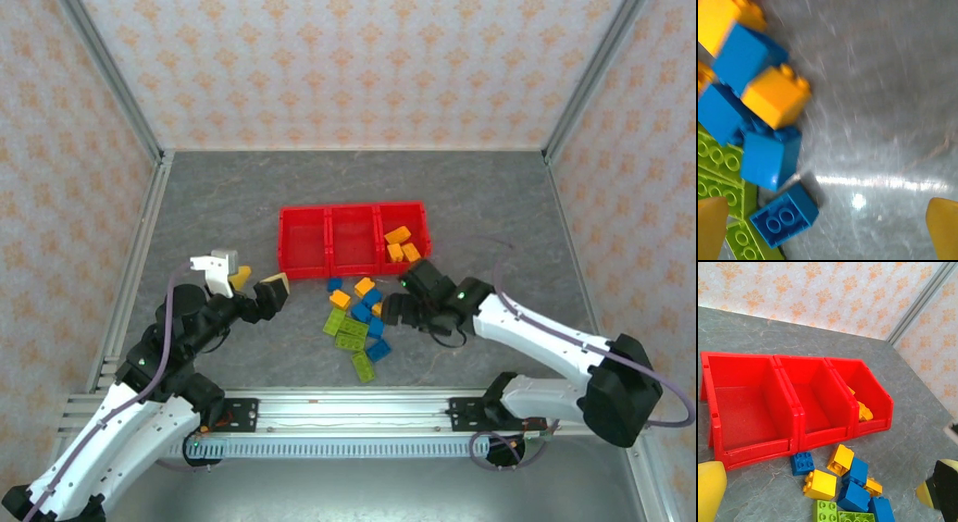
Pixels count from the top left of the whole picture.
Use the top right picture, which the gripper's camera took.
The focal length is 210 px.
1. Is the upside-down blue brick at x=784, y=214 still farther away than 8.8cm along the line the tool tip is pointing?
No.
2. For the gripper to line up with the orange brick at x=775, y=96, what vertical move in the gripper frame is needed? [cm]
Up 2.9cm.
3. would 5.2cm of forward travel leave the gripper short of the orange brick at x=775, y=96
Yes.
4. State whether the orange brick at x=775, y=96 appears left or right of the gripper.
Left.
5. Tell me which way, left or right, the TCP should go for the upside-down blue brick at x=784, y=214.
Left.
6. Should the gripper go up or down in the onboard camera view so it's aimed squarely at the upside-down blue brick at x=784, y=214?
Down.
